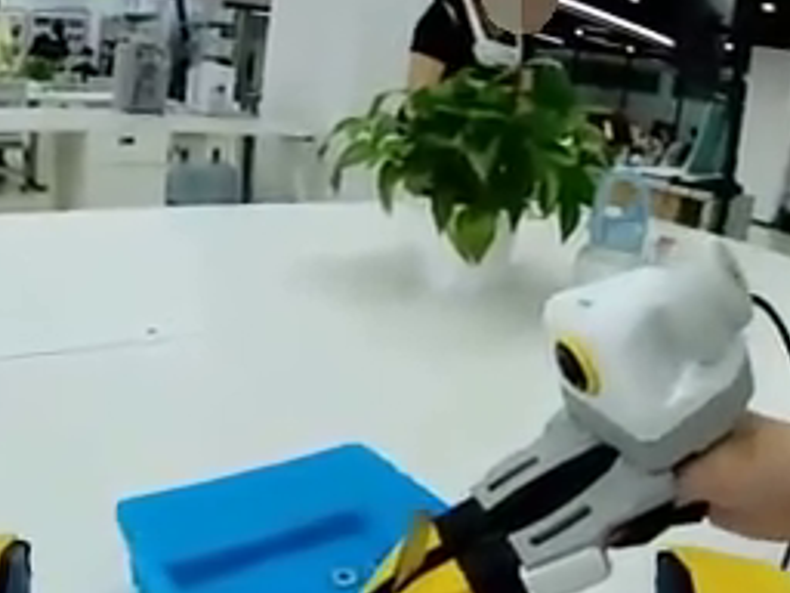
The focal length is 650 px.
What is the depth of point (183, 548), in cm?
33.1
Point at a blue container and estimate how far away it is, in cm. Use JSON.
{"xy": [257, 560], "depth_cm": 34.8}
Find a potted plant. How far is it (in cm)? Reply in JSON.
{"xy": [489, 146], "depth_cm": 78.4}
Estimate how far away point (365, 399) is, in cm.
57.4
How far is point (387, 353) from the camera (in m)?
0.684
